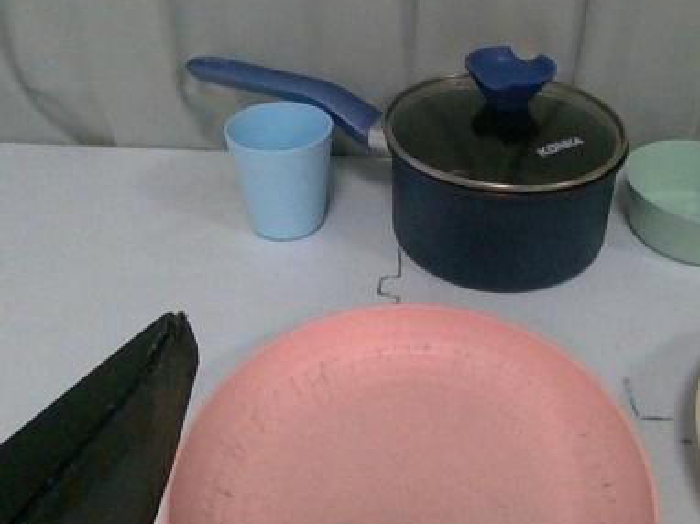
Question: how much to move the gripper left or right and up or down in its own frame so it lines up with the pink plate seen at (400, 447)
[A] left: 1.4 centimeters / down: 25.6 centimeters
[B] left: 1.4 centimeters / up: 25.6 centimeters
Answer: A

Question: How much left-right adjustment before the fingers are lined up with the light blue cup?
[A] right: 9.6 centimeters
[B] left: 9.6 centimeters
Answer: B

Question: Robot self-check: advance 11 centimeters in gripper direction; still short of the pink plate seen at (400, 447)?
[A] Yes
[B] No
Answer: A

